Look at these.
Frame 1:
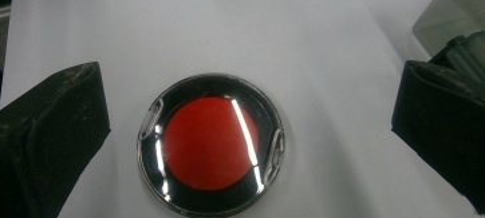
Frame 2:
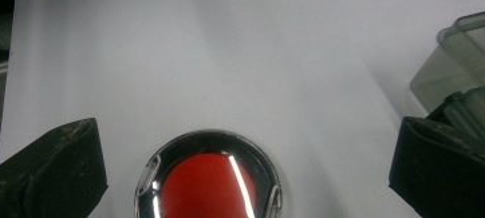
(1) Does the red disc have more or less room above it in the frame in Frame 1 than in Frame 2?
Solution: Less
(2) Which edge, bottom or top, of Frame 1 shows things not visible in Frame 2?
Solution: Bottom
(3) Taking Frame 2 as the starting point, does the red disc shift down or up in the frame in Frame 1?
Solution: Up
